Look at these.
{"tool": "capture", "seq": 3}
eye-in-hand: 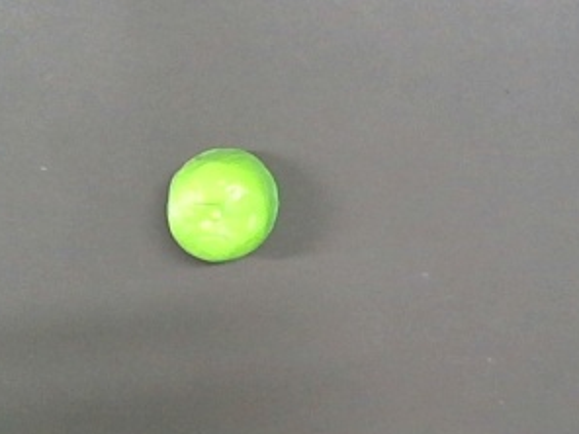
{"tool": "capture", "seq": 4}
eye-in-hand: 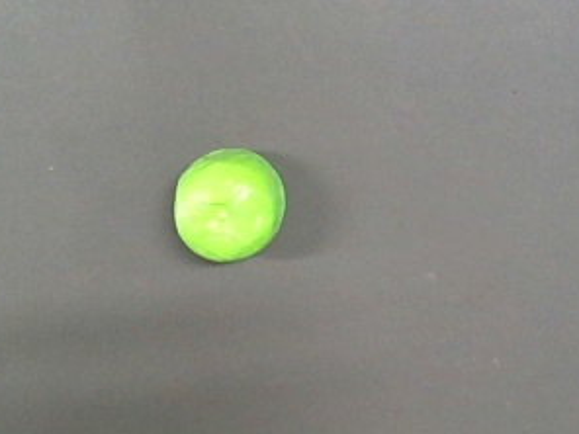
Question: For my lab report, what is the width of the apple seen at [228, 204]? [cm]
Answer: Roughly 7.6 centimeters

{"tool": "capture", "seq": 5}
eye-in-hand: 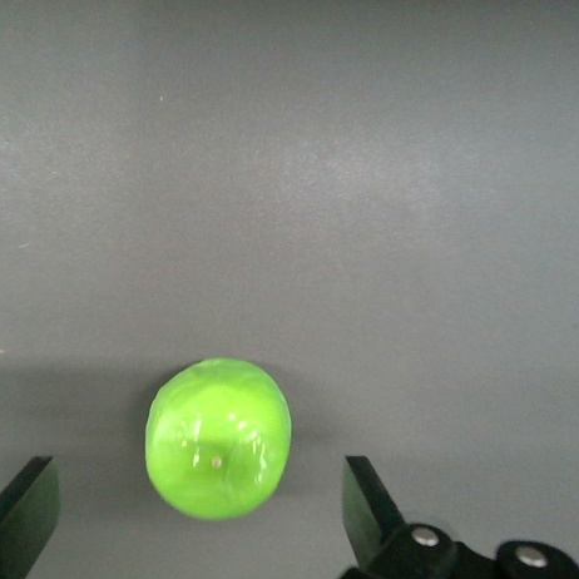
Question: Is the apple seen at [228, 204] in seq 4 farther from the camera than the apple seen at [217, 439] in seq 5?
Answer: Yes

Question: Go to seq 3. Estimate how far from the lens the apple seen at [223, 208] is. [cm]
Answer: Roughly 48.9 centimeters

